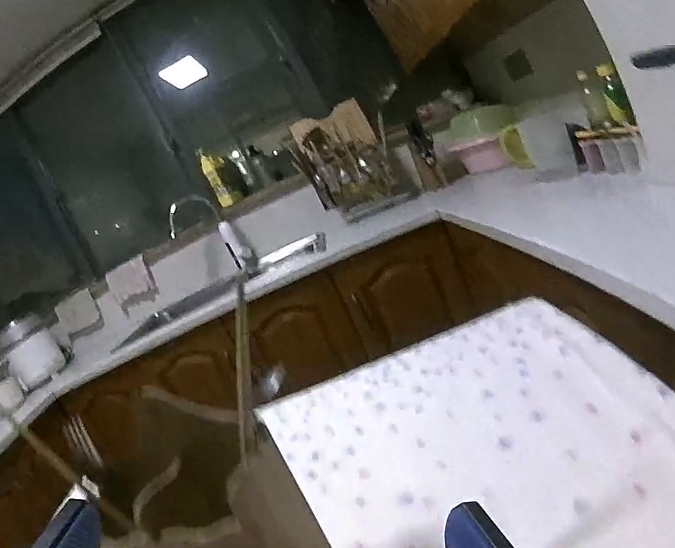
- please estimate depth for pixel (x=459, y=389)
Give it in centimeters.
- 46.4 cm
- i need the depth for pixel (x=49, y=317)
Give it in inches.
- 72.8 in
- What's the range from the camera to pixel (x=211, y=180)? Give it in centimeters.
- 174.6 cm
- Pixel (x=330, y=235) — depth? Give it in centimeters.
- 161.8 cm
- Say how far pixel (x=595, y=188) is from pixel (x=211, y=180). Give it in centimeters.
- 138.5 cm
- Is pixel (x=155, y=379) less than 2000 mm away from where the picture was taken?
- yep
